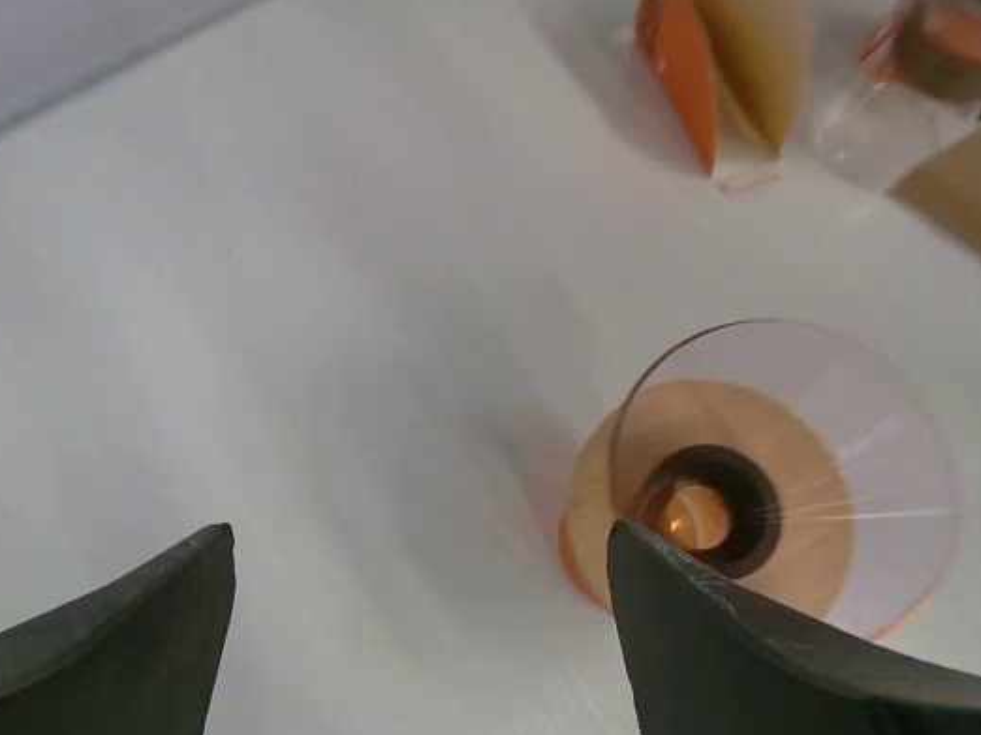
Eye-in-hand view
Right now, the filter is 0.22 m from the gripper tips.
